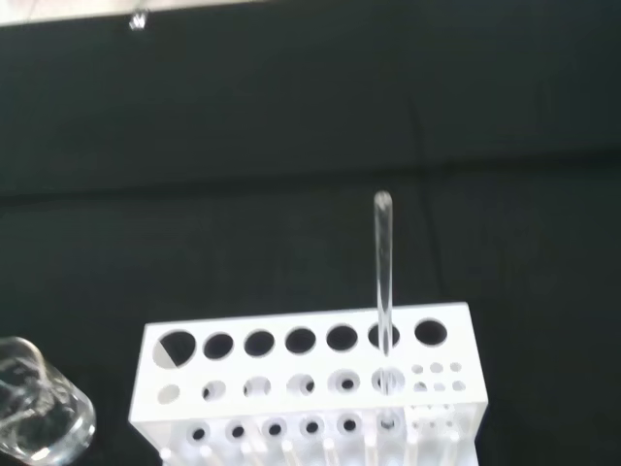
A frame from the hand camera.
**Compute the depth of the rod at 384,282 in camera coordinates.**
Estimated at 12.2 inches.

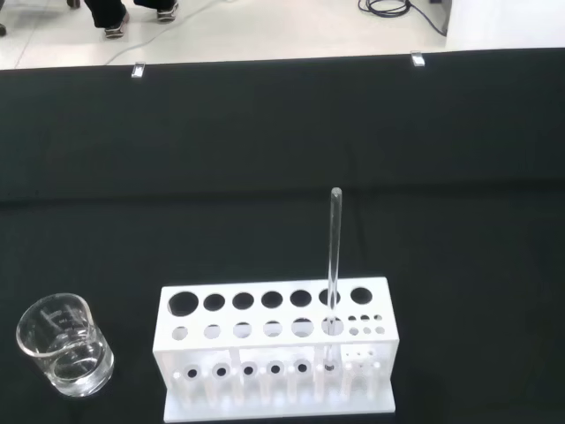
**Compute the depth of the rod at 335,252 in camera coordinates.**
Estimated at 17.6 inches.

